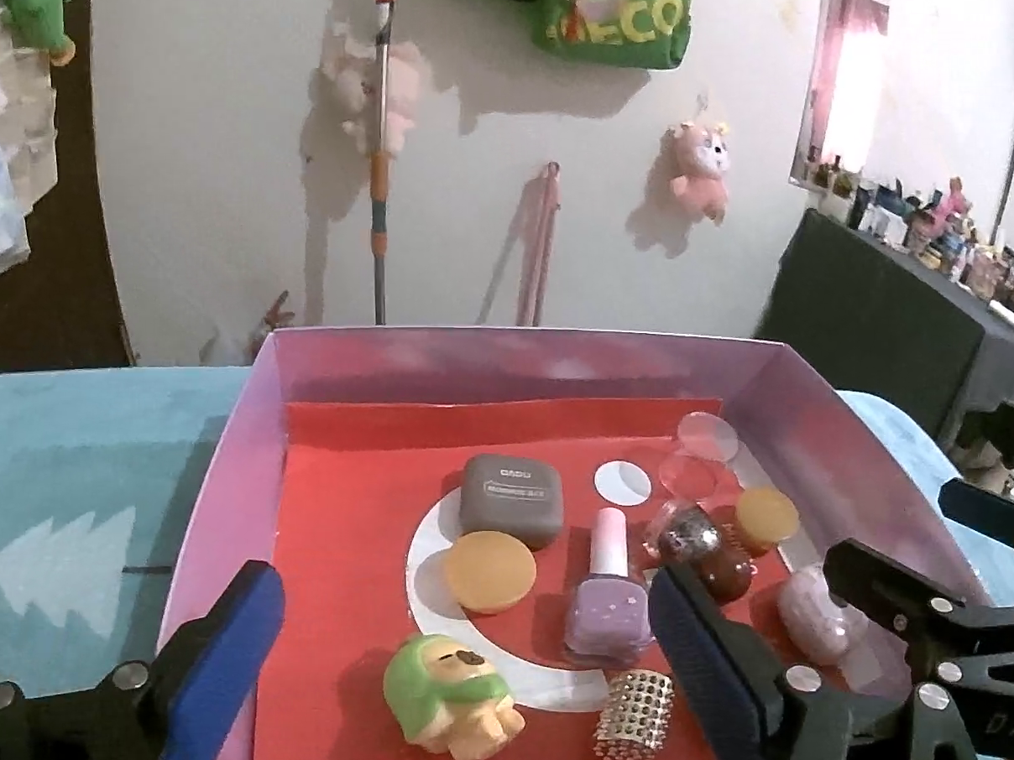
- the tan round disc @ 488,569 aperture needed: 4 centimetres
